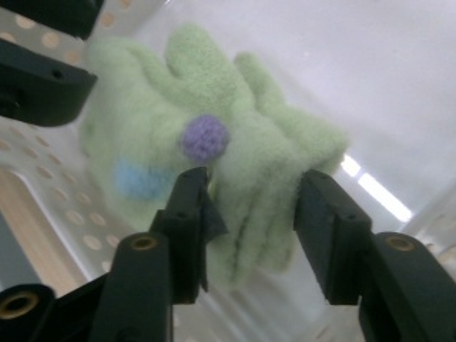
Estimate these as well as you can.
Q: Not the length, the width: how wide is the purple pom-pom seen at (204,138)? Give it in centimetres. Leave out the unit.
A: 1.3
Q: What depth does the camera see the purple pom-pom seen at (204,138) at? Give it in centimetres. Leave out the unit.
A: 9.3
